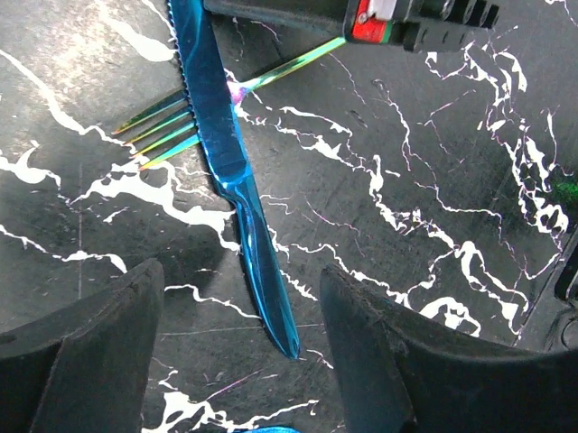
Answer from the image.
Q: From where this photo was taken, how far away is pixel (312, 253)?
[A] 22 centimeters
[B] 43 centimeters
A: A
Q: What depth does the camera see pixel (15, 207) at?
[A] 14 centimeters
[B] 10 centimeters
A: A
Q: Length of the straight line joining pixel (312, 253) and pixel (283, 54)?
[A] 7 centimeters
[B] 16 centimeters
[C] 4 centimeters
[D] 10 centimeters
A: D
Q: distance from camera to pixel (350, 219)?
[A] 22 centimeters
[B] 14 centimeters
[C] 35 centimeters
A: A
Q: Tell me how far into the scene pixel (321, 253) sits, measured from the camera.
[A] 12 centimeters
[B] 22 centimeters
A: B
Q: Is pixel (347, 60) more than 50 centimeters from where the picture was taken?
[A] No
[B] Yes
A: A
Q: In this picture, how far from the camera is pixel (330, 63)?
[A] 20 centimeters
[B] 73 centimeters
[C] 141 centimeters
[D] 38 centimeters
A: A
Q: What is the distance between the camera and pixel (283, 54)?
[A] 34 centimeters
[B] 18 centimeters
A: B
